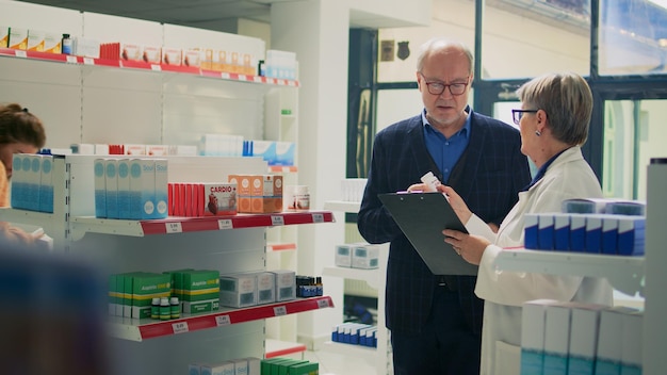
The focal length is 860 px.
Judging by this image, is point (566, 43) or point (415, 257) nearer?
point (415, 257)

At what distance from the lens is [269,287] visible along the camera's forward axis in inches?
165

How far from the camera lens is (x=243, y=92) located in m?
7.82

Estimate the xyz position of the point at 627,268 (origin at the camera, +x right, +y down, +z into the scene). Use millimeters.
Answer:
(723, 201, 2119)

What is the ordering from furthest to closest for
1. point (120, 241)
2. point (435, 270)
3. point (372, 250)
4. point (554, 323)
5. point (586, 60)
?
point (586, 60)
point (372, 250)
point (120, 241)
point (435, 270)
point (554, 323)

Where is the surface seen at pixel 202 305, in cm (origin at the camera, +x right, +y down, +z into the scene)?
(-59, 53, 387)

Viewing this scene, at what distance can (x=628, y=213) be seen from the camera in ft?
7.67

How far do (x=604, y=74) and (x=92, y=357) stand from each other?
7.53 meters

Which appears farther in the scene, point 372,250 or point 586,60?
point 586,60

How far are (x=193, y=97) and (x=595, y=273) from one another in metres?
5.68

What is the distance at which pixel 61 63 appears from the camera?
6391 mm

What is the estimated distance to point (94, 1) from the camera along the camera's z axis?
8422 mm

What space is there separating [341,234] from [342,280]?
45 centimetres

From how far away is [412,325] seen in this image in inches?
126

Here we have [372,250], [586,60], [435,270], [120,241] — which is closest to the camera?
[435,270]

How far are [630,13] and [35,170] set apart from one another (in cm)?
578

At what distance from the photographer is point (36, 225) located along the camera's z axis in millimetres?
3871

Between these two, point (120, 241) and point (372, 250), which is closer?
point (120, 241)

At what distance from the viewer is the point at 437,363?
3.23 meters

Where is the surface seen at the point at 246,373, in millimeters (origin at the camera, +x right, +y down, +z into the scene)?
(-428, 917, 4242)

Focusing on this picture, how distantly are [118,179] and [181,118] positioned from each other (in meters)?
3.79

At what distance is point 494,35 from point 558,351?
7.04 m

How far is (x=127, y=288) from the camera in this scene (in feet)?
12.1
